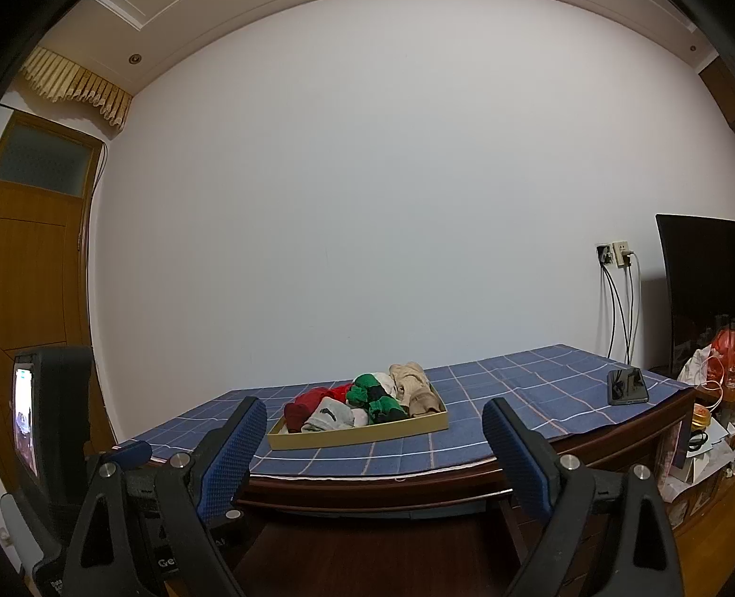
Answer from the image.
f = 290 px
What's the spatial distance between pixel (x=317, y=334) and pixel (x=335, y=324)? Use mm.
68

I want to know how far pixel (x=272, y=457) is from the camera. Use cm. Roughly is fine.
41

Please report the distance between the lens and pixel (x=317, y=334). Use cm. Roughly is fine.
90

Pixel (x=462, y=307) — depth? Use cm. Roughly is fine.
84

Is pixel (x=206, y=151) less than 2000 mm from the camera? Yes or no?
Yes

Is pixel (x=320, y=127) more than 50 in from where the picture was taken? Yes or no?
No

